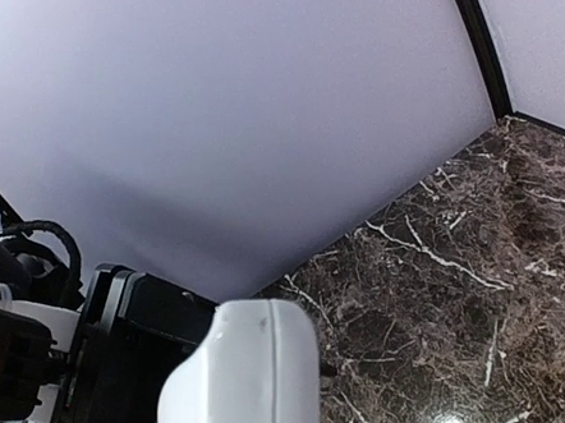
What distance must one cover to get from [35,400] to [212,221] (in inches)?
22.53

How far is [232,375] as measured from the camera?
2.71 inches

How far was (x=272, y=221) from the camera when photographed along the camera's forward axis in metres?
0.726

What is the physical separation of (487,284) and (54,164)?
618 millimetres

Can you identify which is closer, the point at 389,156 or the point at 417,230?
the point at 417,230

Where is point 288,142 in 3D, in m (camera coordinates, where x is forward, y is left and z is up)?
(0.683, -0.010, 0.108)

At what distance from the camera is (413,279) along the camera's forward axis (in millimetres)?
583

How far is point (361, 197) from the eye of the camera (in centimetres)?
76.3

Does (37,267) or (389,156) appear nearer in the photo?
(37,267)

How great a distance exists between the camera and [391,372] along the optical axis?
0.490 metres

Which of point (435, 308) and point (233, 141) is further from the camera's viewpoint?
point (233, 141)

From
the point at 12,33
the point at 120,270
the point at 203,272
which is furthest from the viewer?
the point at 203,272

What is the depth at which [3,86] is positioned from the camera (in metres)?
0.507

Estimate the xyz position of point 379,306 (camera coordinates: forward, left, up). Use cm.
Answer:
(58.1, -13.3, -12.8)

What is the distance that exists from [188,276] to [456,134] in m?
0.560

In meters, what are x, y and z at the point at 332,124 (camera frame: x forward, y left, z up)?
(0.697, -0.083, 0.139)

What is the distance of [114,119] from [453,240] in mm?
513

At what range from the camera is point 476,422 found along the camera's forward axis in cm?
39.1

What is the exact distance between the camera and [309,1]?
0.610 metres

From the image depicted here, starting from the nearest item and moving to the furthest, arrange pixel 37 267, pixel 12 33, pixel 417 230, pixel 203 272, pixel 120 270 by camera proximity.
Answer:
pixel 120 270 → pixel 37 267 → pixel 12 33 → pixel 417 230 → pixel 203 272

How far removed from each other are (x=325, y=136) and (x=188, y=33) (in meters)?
0.269

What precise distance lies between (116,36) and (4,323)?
52.9 centimetres

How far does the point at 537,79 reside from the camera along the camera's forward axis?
0.655 meters
